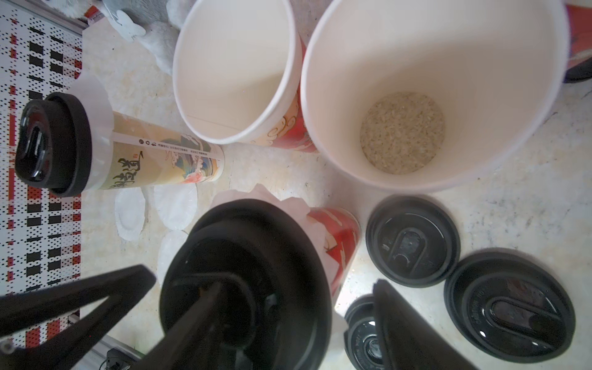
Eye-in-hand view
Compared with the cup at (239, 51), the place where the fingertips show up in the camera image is lower.
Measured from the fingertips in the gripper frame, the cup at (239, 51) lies 0.047 m to the left, 0.100 m up and 0.121 m forward.
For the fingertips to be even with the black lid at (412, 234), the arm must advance 0.106 m.
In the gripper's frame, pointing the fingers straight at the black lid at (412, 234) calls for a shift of 0.115 m to the right and 0.052 m down.
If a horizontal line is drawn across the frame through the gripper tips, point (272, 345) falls below it.
